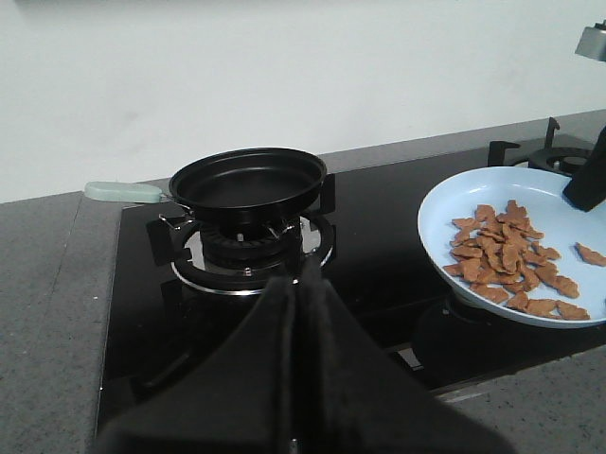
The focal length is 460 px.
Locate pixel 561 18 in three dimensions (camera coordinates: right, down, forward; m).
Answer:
(0.453, -0.330, 0.821)

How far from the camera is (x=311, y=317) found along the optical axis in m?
0.103

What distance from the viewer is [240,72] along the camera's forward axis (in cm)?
70.2

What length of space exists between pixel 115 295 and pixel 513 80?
759mm

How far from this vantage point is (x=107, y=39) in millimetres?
631

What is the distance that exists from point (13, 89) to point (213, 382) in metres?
0.694

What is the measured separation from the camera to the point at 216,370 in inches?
2.92

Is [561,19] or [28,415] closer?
[28,415]

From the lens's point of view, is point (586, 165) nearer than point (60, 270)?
Yes

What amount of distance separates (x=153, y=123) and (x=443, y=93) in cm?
49.2

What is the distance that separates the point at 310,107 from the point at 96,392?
53.3 centimetres

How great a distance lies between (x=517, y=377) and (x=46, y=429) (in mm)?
337

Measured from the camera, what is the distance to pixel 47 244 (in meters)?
0.565

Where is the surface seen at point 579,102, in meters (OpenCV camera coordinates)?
(0.542, -0.203, 0.920)

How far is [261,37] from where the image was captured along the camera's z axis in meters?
0.689

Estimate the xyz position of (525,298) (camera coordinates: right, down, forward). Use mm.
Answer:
(170, 71, 357)

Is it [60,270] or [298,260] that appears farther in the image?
[60,270]

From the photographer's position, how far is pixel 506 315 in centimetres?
33.8

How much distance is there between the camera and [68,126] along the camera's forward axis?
66.5 cm

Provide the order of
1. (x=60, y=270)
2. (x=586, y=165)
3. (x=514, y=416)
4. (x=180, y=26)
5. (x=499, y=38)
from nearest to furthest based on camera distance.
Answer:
(x=514, y=416) < (x=586, y=165) < (x=60, y=270) < (x=180, y=26) < (x=499, y=38)

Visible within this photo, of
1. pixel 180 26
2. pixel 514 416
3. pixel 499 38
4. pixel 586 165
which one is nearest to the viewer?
pixel 514 416

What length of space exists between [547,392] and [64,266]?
480mm

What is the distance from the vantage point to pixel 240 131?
29.27 inches
